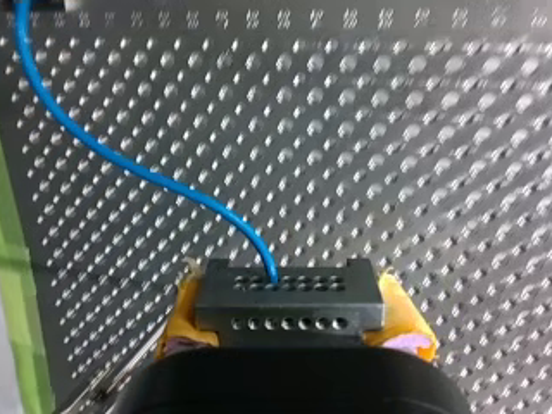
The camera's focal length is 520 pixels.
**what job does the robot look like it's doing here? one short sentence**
It seems to be handling a blue cable at a board full of holes.

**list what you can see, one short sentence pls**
A grey board with rows of holes and numbers along the top, a blue cable, a black block with holes, yellow-orange gripper fingers and a strip of green.

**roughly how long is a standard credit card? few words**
about 8.5 cm

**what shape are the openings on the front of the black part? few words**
small and round

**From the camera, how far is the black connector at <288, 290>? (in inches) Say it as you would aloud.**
five inches

